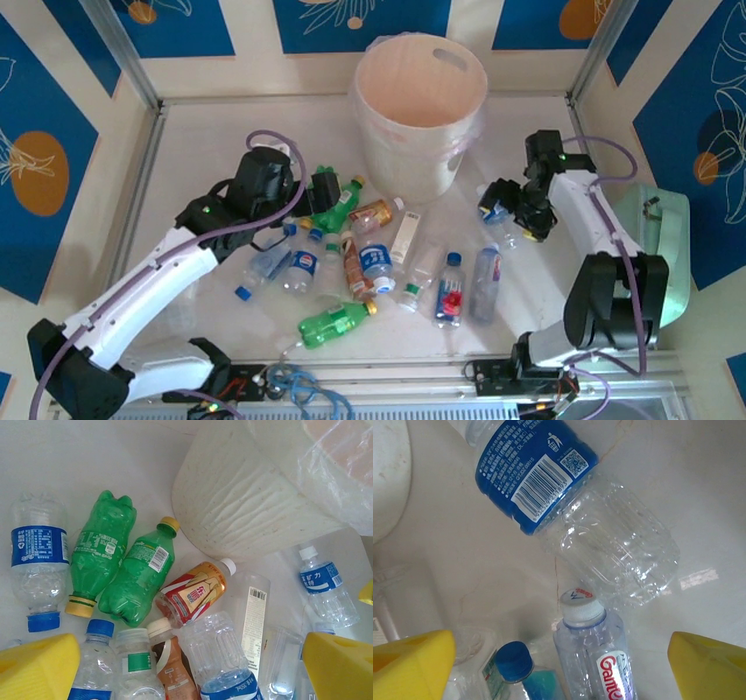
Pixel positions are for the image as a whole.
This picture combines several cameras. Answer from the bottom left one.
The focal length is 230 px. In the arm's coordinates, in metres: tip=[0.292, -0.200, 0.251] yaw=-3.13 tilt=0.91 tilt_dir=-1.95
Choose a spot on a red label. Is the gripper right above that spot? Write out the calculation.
Red label: pixel (192, 591)
Spot straight below the gripper: (113, 647)
Error right in the image: about 0.089 m
Error up in the image: about 0.068 m
Image right, in the arm's axes = (cos(yaw), sin(yaw)) = (cos(-3.13), sin(-3.13)) = (-1.000, -0.012)
Image up, in the arm's axes = (-sin(yaw), cos(yaw)) = (0.012, -1.000)
Move = error right * image right + error up * image up = 0.089 * (-1.000, -0.012) + 0.068 * (0.012, -1.000) = (-0.088, -0.069) m
Target = tip + move = (0.292, -0.200) + (-0.088, -0.069) = (0.204, -0.269) m
Distance to move = sqrt((-0.088)^2 + (-0.069)^2) = 0.112 m
Lined up (within 0.02 m)? 0.112 >= 0.02, so no
